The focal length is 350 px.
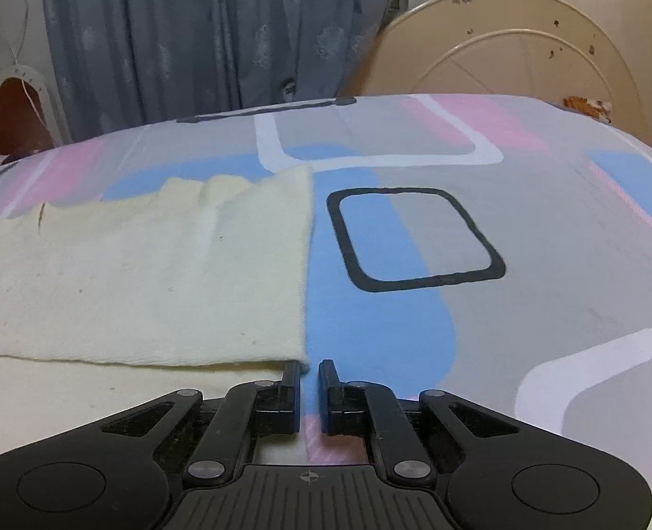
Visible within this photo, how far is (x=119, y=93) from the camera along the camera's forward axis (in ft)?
3.313

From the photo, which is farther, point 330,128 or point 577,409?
point 330,128

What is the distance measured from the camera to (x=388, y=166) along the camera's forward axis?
0.997ft

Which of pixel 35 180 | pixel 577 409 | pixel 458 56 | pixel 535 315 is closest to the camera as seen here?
pixel 577 409

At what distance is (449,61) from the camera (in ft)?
3.782

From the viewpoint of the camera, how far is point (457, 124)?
0.390 metres

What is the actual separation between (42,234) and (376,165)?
0.317 m

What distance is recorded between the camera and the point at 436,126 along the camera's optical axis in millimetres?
384

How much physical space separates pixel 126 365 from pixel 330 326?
0.358 feet

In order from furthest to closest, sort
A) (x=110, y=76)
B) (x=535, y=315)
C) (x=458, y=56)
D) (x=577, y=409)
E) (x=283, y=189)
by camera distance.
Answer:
(x=458, y=56)
(x=110, y=76)
(x=283, y=189)
(x=535, y=315)
(x=577, y=409)

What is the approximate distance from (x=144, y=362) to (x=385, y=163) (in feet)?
0.843

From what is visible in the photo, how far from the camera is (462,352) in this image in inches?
6.31

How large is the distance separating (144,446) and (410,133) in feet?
1.260

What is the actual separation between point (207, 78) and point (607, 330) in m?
1.329

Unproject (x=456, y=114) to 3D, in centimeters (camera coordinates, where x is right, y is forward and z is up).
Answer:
(17.7, 41.6, 20.3)

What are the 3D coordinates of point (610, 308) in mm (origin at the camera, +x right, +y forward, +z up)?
(190, 173, -26)

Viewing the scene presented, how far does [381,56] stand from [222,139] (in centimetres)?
103.3

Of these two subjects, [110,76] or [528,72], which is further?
[528,72]

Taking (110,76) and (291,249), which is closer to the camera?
(291,249)

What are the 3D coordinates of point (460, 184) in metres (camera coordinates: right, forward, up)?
(0.117, 0.282, 0.071)

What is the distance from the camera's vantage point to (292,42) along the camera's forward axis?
1.011 m

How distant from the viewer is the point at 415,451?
0.203ft

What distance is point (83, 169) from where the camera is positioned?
0.341m
